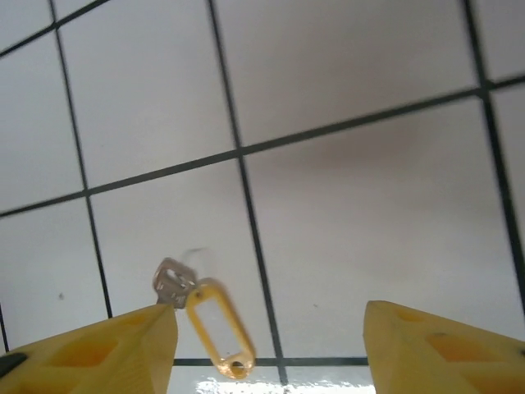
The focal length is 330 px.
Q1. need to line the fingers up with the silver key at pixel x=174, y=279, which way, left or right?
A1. left

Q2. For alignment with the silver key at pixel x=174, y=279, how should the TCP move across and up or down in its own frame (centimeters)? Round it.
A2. left 5, down 4

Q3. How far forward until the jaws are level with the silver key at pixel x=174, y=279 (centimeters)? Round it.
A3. 7

